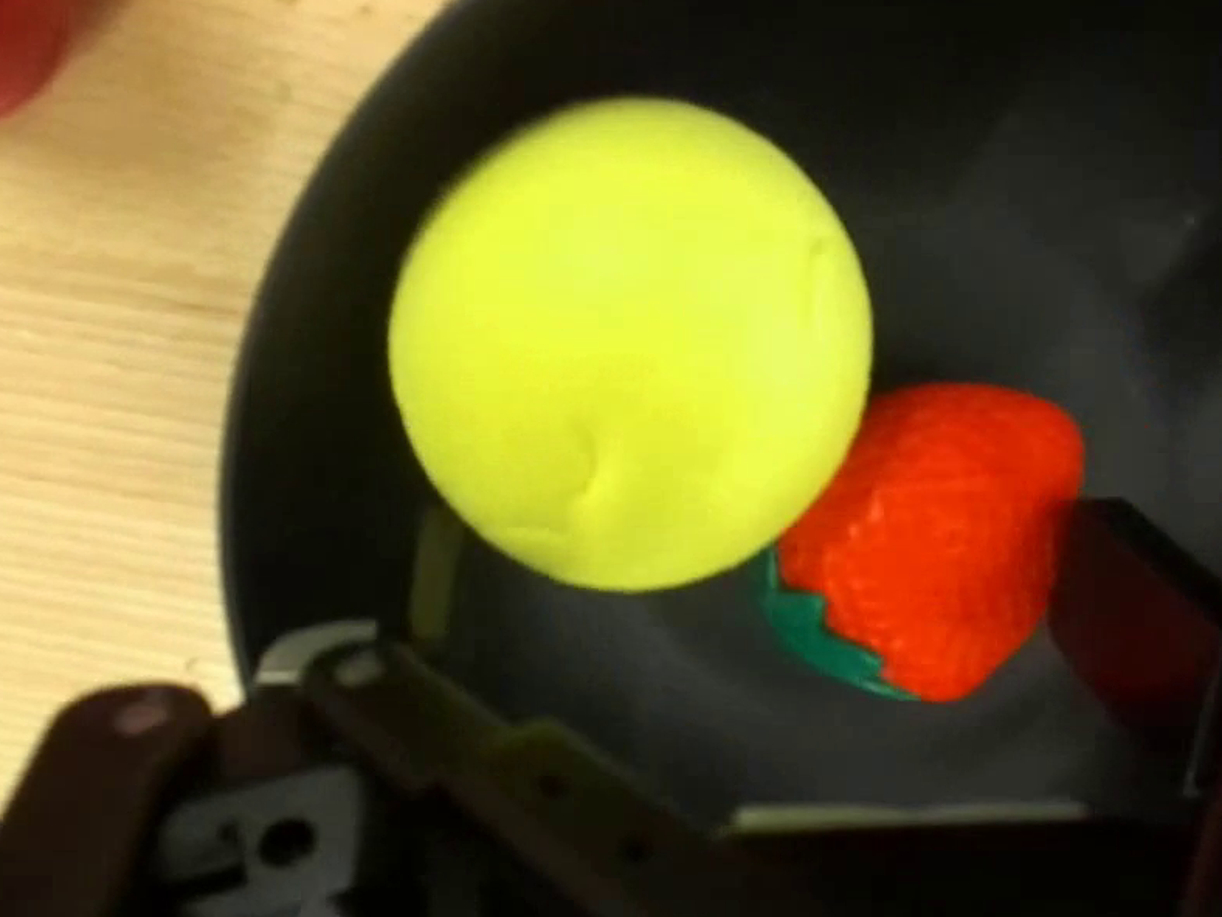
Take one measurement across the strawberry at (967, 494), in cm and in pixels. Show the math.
Physical span ~ 4.3 cm
Endpoints: (864, 648), (1033, 397)
Span in the image = sqrt((1033 - 864)**2 + (648 - 397)**2) = 303 px
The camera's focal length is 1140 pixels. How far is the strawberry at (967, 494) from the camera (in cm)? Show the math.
Depth = focal length * physical span / span in the image = 1140 * 4.3 / 303 = 16.2 cm
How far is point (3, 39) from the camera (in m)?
0.154
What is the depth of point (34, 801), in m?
0.094
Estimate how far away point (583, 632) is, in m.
0.196
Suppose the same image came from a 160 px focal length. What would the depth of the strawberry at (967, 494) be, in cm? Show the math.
Depth = focal length * physical span / span in the image = 160 * 4.3 / 303 = 2.3 cm
